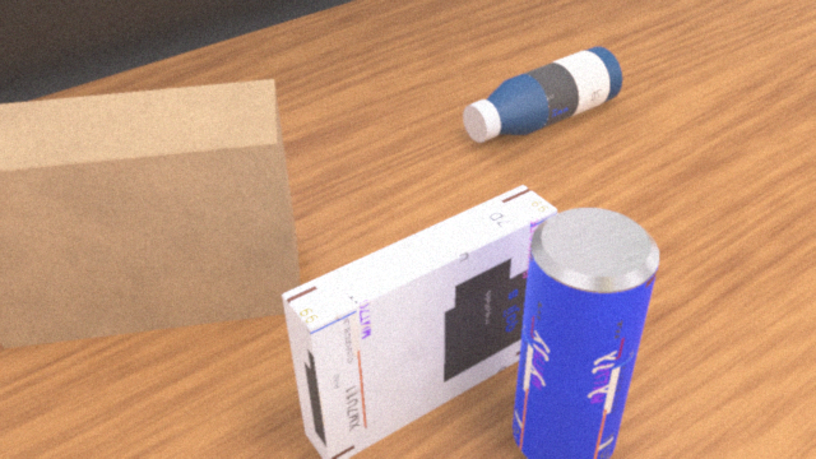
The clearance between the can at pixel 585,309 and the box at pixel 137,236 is 147 millimetres.
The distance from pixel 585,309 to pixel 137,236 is 250 millimetres.
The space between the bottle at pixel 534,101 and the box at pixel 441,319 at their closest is 177 millimetres.
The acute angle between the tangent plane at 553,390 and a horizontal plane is 90°.
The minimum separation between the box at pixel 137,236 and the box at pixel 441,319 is 81 millimetres.
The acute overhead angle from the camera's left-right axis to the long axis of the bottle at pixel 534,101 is 34°.
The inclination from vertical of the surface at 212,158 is 0°.
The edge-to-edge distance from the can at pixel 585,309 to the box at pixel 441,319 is 26 millimetres.
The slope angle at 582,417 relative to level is 90°.
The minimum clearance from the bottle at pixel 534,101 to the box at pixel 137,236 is 168 millimetres.
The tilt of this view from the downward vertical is 51°.
